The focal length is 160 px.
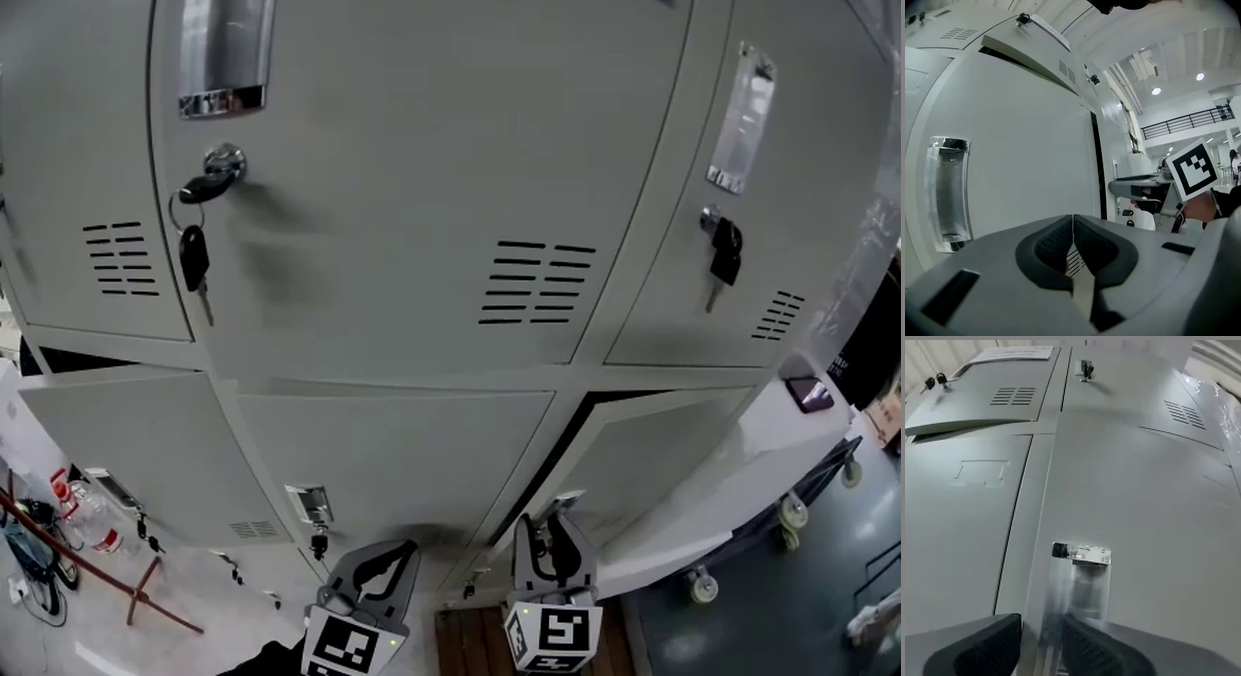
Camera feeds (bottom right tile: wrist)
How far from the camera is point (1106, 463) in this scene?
0.166 meters

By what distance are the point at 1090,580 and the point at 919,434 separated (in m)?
0.363

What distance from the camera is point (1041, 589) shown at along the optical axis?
0.112 meters

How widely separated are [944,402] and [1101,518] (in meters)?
0.348

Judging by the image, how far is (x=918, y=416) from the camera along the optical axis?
0.670ft

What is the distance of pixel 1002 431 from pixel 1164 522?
0.747 ft

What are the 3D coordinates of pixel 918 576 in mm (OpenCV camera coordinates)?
(-163, 68, 111)

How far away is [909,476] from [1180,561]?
361 mm

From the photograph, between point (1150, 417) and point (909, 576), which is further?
point (1150, 417)

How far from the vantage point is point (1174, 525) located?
0.154 metres

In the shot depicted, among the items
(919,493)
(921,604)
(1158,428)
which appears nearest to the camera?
(921,604)

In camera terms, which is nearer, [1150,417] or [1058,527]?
[1058,527]

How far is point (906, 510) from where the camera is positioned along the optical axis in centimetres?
14.4

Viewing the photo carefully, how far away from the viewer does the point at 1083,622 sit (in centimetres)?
8.5

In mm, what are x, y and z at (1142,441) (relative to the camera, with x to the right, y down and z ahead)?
(85, -81, 190)

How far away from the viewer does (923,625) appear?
3.53 inches

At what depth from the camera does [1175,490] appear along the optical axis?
0.170 metres

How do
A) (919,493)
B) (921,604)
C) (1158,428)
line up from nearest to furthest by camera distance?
(921,604) < (919,493) < (1158,428)

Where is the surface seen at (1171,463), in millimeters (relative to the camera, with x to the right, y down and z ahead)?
(117, -55, 184)

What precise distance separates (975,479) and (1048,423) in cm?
12.3

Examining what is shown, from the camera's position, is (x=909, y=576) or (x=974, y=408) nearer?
(x=909, y=576)

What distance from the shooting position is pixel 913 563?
11.7 centimetres

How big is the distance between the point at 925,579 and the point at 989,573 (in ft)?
0.255
